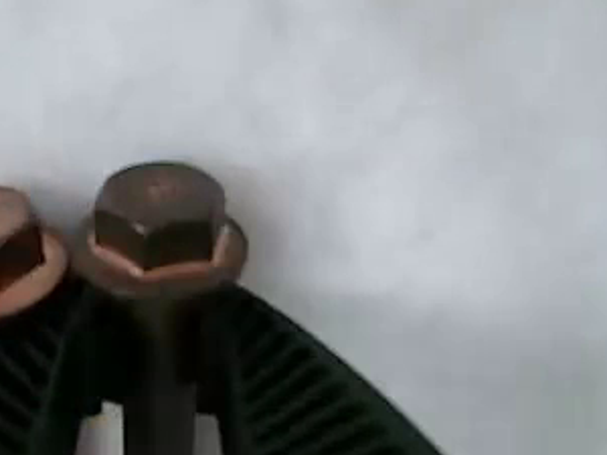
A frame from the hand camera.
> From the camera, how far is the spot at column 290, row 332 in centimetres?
11.5 cm.
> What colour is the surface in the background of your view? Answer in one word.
White
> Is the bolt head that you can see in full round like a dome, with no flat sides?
No, it's hexagonal with flat sides.
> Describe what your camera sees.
Two hex-head bolts with flanged heads and a brownish, coppery finish are at the left, one of them cut off by the edge of the view. Black ribbed parts, probably gripper fingers, are below them. The rest of the view is a plain, blurry whitish background.
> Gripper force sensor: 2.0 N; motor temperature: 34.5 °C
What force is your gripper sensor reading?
My gripper force sensor is reading 2.0 N.
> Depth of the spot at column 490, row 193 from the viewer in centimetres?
12.5 cm.
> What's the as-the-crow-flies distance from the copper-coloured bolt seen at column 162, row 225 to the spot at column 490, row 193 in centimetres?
4.5 cm.
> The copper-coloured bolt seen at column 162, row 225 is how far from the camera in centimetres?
10.8 cm.
